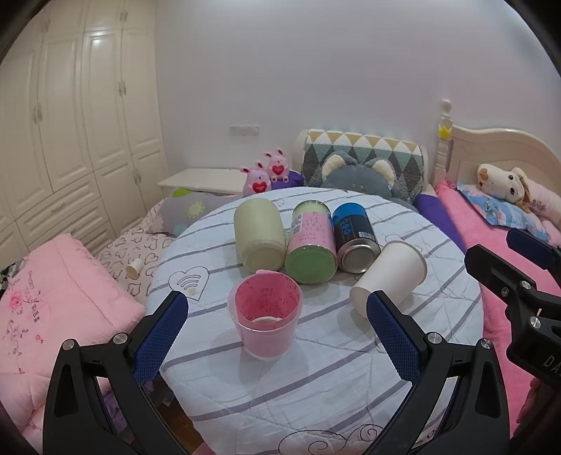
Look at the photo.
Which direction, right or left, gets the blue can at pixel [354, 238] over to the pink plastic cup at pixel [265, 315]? Left
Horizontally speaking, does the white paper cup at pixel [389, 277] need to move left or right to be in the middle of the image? Left
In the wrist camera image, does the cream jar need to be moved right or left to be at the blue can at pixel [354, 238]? Right
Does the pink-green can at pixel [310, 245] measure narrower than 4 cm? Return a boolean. False
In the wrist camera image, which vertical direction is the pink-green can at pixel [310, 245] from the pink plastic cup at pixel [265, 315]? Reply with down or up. Up
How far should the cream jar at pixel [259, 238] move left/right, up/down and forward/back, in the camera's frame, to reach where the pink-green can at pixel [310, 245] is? Right by 6.1 cm, down by 0.7 cm, back by 2.5 cm
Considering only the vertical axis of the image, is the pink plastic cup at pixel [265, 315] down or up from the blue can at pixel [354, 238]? Down
